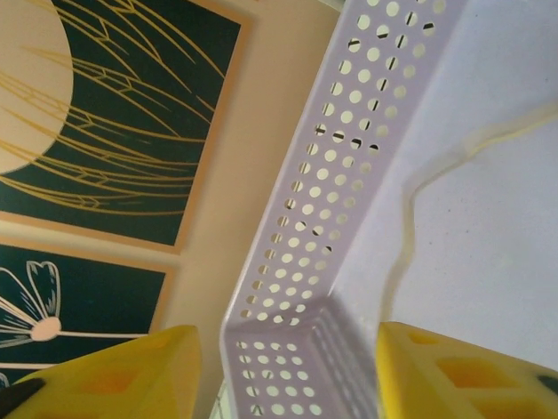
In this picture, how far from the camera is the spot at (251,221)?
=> 51.4 cm
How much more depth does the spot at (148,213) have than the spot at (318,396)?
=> 22.1 cm
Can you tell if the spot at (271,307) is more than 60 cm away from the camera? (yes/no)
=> no
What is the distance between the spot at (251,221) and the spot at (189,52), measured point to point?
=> 23.7 cm
